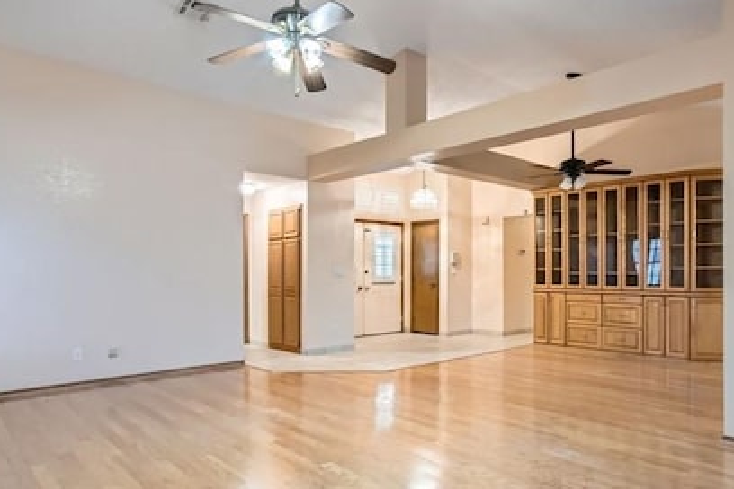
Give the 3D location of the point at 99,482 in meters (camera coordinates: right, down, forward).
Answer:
(-1.48, 1.34, 3.00)

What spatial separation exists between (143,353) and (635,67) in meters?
5.46

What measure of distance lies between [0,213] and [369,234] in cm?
581

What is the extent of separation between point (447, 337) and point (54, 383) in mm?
5919

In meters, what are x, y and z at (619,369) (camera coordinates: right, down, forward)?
(3.06, 1.51, 6.01)

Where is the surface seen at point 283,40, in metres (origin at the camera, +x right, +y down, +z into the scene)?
(-0.53, -1.33, 3.56)

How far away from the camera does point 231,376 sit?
233 inches

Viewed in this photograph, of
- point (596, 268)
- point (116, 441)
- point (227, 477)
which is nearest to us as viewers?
point (227, 477)

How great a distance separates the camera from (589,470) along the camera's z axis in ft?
9.74

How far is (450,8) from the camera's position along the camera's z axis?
4.36 meters

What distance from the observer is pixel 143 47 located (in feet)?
17.2

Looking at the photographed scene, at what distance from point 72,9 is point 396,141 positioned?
297 cm

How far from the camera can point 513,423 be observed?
3.95 metres

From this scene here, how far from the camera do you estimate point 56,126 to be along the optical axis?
544 centimetres

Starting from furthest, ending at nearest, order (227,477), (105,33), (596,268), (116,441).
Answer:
(596,268) → (105,33) → (116,441) → (227,477)

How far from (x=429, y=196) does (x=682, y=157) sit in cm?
374

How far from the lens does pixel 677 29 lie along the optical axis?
4.21 meters

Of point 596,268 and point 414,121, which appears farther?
point 596,268

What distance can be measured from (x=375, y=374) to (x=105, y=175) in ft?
11.6

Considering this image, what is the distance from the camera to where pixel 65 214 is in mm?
5449

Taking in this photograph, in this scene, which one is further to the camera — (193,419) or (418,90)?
(418,90)

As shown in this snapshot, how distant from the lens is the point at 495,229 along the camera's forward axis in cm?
946

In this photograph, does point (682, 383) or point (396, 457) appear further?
point (682, 383)
